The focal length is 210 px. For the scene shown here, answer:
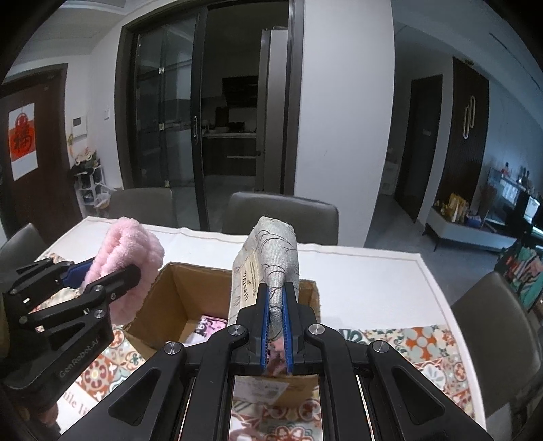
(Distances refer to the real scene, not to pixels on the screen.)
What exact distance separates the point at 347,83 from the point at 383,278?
1.135 meters

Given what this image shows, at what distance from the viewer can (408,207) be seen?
2.638 meters

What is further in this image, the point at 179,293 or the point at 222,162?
the point at 222,162

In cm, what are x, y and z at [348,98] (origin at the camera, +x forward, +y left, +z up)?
(101.7, -44.5, 81.5)

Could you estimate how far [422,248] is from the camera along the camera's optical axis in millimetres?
1877

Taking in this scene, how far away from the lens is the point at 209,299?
0.323 m

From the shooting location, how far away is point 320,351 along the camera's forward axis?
0.071 metres

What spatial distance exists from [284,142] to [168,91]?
40.92 inches

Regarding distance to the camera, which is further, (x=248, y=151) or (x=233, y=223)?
(x=248, y=151)

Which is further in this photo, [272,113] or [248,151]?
[248,151]

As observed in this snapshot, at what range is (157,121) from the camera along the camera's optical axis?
133.6 centimetres

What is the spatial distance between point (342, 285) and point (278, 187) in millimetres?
1149

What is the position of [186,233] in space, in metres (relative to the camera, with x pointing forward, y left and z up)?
(0.645, 0.289, 0.002)

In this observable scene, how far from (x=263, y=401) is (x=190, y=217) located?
5.921 ft

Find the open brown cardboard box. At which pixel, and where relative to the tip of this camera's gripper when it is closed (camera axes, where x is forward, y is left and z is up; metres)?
[176,299], offset (0.194, 0.171, -0.077)

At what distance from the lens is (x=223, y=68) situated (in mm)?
2571

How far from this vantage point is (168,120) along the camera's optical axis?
1.332m

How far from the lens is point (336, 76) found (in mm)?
953
